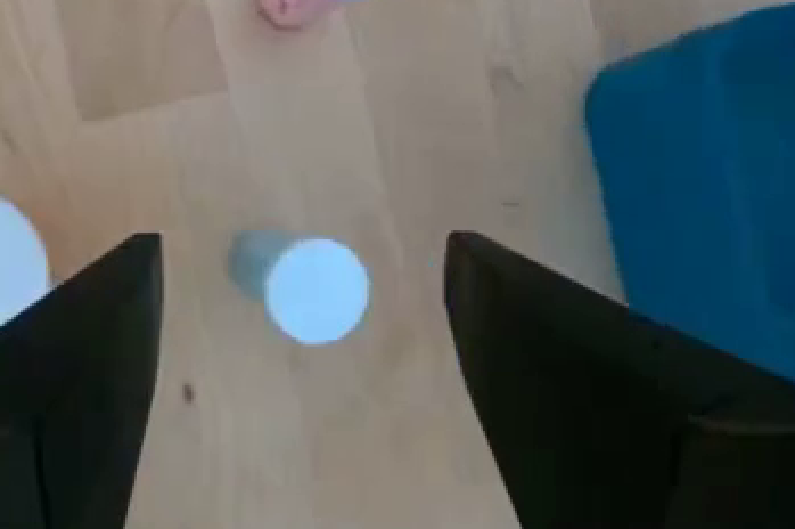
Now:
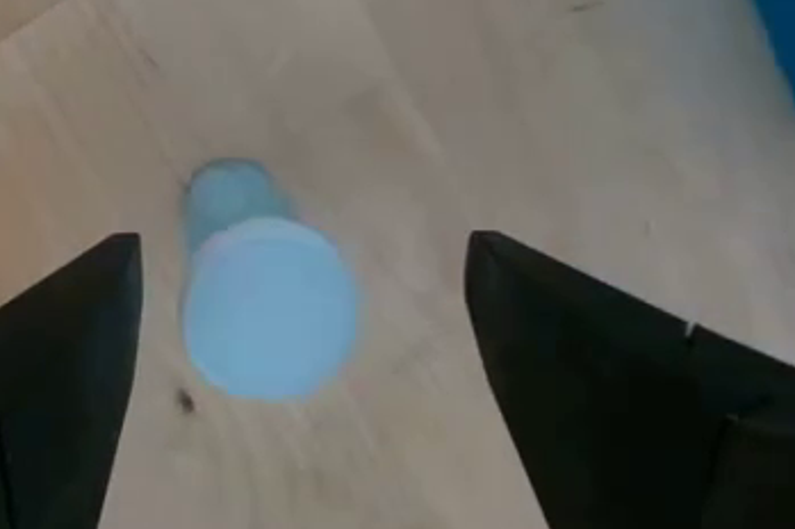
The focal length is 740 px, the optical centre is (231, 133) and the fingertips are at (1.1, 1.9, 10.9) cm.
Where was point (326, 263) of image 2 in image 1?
[353, 276]
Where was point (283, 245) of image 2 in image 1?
[331, 253]
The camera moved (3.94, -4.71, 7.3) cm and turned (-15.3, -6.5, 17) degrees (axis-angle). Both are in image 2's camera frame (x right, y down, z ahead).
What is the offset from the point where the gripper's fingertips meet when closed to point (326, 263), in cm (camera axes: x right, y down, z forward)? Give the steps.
Same point in image 1: (353, 276)
Lens distortion: small
With the camera's turn undone = (353, 276) rotated by (15.3, 6.5, -17) degrees = (447, 25)
Parallax in y = 25 - 263 = -238 px
Pixels from centre = 25 - 133 = -108 px
Depth = (focal length * move down - pixels from centre * move ahead) / parallax = (740 * (-4.71) - (-108) * 7.3) / (-238) = (-3485.4 - (-788.4)) / (-238) = -2697 / (-238) = 11.3 cm
Right of the camera = (x - centre x) * depth / focal length = (326 - 231) * 11.3 / 740 = 1.5 cm
Down from the camera = (y - centre y) * depth / focal length = (263 - 133) * 11.3 / 740 = 2.0 cm
Offset = (right, down, depth) - fingertips = (1.5, 2.0, 11.3) - (1.1, 1.9, 10.9) = (0.4, 0.1, 0.4) cm
Is that point where the fingertips would close? yes
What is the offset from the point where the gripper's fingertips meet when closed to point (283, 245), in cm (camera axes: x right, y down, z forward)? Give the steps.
Same point in image 1: (331, 253)
Lens distortion: small
With the camera's turn undone = (331, 253) rotated by (15.3, 6.5, -17) degrees = (419, 9)
Parallax in y = 9 - 245 = -236 px
Pixels from centre = 9 - 133 = -124 px
Depth = (focal length * move down - pixels from centre * move ahead) / parallax = (740 * (-4.71) - (-124) * 7.3) / (-236) = (-3485.4 - (-905.2)) / (-236) = -2580.2 / (-236) = 10.9 cm
Right of the camera = (x - centre x) * depth / focal length = (283 - 231) * 10.9 / 740 = 0.8 cm
Down from the camera = (y - centre y) * depth / focal length = (245 - 133) * 10.9 / 740 = 1.6 cm
Offset = (right, down, depth) - fingertips = (0.8, 1.6, 10.9) - (1.1, 1.9, 10.9) = (-0.3, -0.3, 0.0) cm
Is that point where the fingertips would close? yes
